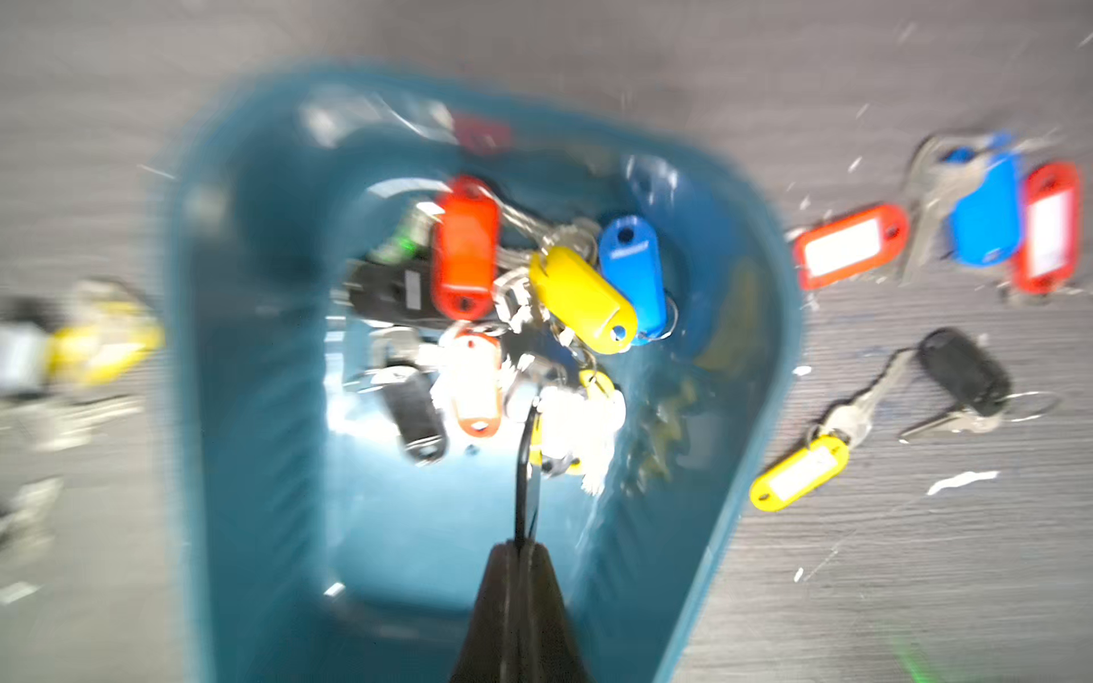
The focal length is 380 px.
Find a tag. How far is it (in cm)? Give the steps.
Position in the image: (859, 243)
Opposite edges: (842, 218), (861, 273)
Apparent size = sqrt((861 - 842)^2 + (273 - 218)^2) = 58 px
Physical size: about 2.4 cm
Depth = focal length * physical size / apparent size = 380 * 2.4 / 58 = 15.7 cm
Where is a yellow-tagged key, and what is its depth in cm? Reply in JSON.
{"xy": [817, 461], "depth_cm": 18.1}
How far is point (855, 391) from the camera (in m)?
0.177
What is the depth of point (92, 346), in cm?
17.0
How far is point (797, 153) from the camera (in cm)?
14.8
